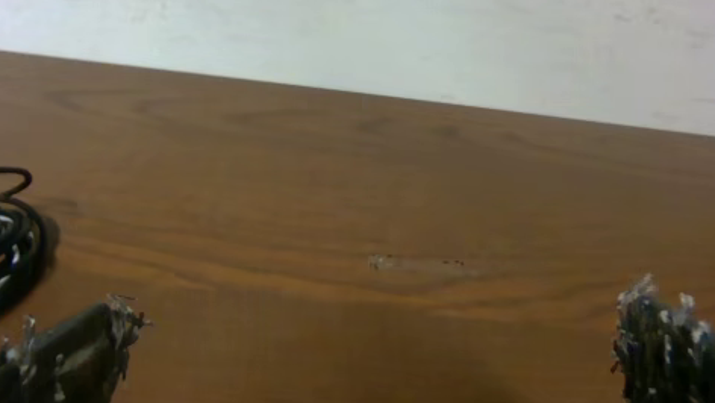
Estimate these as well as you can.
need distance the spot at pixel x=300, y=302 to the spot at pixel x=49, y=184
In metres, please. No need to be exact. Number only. 0.24
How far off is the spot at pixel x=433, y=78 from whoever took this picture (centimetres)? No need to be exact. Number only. 59
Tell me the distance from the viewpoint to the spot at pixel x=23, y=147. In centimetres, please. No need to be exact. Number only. 43
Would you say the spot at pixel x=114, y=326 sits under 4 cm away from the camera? No
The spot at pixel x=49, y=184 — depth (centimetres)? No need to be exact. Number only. 39
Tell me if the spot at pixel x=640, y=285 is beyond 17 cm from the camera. Yes
